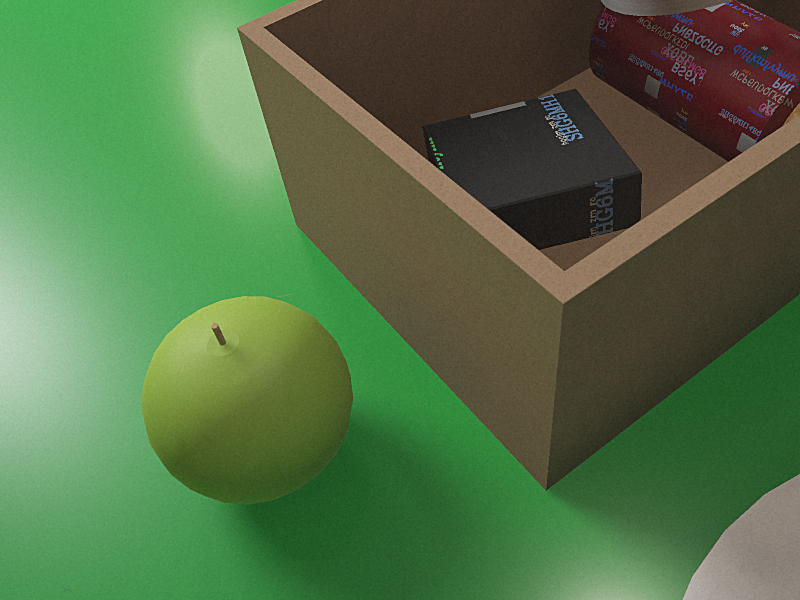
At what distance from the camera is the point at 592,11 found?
1.455 ft

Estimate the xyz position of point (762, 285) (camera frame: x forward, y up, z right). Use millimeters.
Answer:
(311, 6, 148)

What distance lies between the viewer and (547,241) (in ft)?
1.045

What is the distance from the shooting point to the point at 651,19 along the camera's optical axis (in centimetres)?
37.2

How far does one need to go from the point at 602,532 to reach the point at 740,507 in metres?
0.054

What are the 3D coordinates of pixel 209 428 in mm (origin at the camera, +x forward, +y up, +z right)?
(264, -45, -66)

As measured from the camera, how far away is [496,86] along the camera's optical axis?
0.433m

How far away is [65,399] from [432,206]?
0.215m

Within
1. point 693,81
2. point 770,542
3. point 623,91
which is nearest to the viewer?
point 770,542

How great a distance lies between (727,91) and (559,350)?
0.190 meters

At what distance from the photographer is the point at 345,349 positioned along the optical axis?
36.1cm

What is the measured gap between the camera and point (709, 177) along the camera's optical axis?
238mm

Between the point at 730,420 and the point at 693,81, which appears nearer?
the point at 730,420

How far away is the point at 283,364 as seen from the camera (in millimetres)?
272

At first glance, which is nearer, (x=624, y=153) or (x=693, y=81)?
(x=624, y=153)

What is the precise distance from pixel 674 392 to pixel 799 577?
8.8cm

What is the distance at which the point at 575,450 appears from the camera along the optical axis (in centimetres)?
29.6
